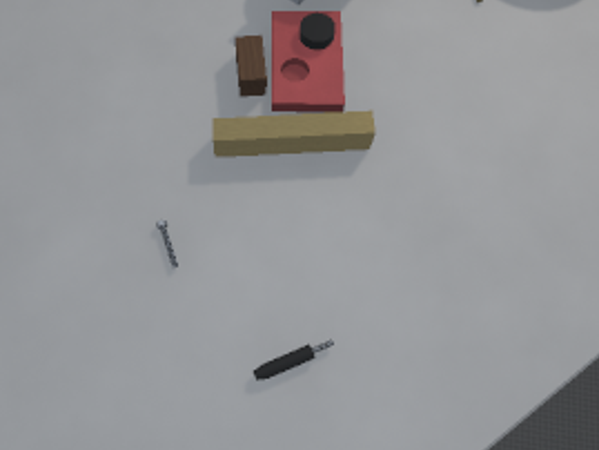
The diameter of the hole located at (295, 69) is 2.0 cm.
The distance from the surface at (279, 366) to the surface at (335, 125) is 15.9 cm.
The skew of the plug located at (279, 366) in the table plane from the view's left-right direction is 25 degrees.
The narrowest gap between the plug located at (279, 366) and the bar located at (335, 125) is 13.0 cm.
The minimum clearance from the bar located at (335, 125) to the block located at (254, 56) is 3.0 cm.
